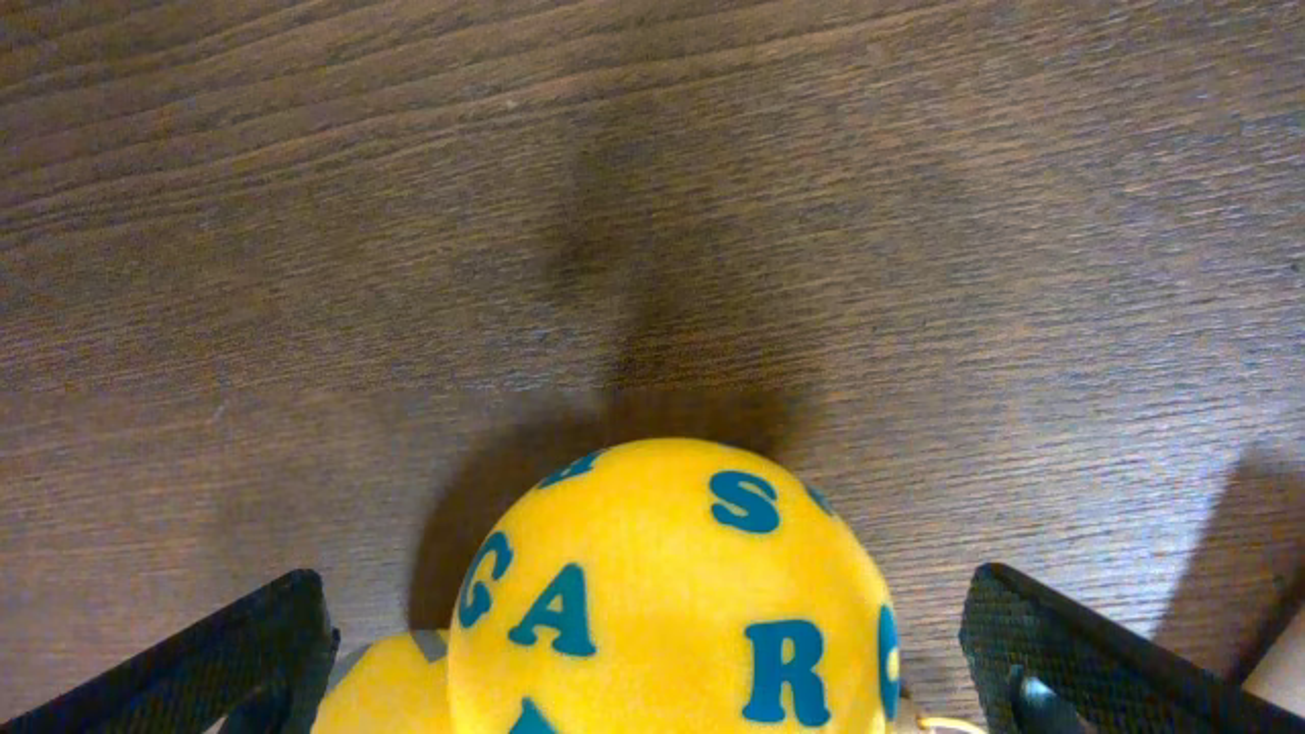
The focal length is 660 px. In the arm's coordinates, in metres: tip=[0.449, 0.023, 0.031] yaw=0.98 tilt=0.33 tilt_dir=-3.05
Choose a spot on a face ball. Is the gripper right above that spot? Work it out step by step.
Face ball: at (677, 608)
Going straight down, the gripper lands at: (648, 602)
Offset right in the image ≈ 0.007 m
Offset up in the image ≈ 0.009 m
Image right, in the arm's axes = (cos(yaw), sin(yaw)) = (cos(0.98), sin(0.98)) = (0.557, 0.830)
Image up, in the arm's axes = (-sin(yaw), cos(yaw)) = (-0.830, 0.557)
Move = offset right * image right + offset up * image up = 0.007 * (0.557, 0.830) + 0.009 * (-0.830, 0.557) = (-0.004, 0.011) m
Target = tip + move = (0.449, 0.023) + (-0.004, 0.011) = (0.445, 0.034) m
Length of the move = sqrt((-0.004)^2 + 0.011^2) = 0.012 m
Lined up (within 0.02 m)? 0.012 < 0.02, so yes
